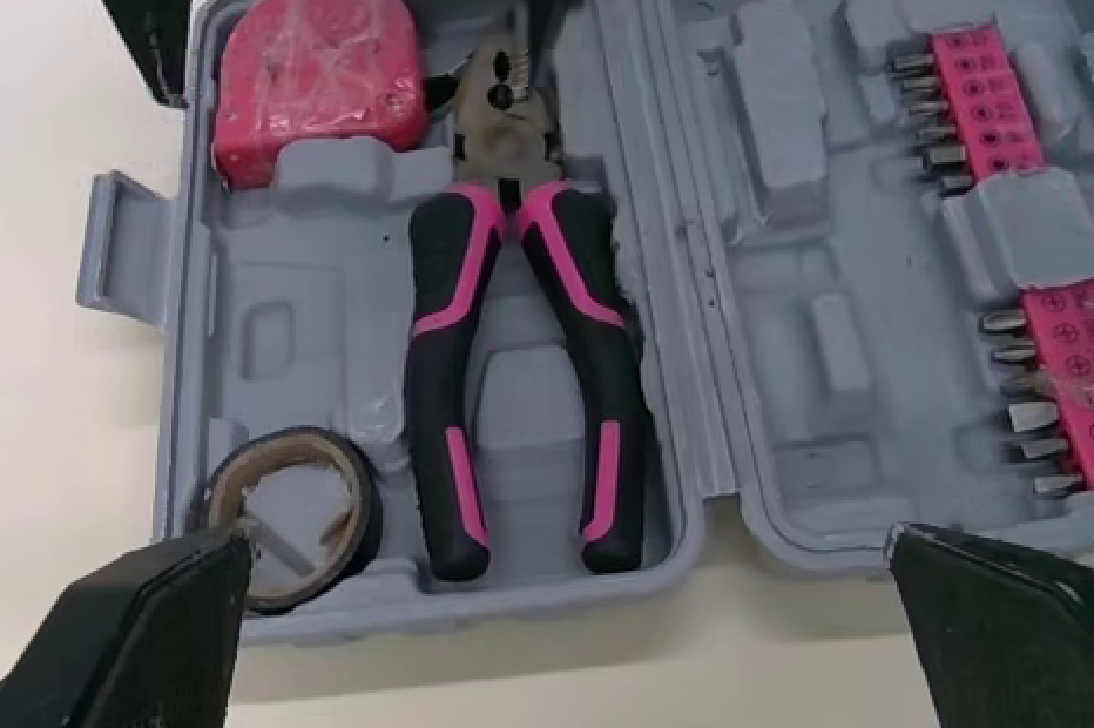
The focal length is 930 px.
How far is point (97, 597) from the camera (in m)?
0.07
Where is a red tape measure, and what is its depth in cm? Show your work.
Location: (318, 88)
Edge pixels: (217, 101), (419, 48)
Span in the image = sqrt((419 - 217)**2 + (101 - 48)**2) = 209 px
Actual span ~ 5.8 cm
Depth = focal length * actual span / span in the image = 930 * 5.8 / 209 = 25.8 cm
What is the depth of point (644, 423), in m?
0.20
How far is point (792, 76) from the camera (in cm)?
23.0
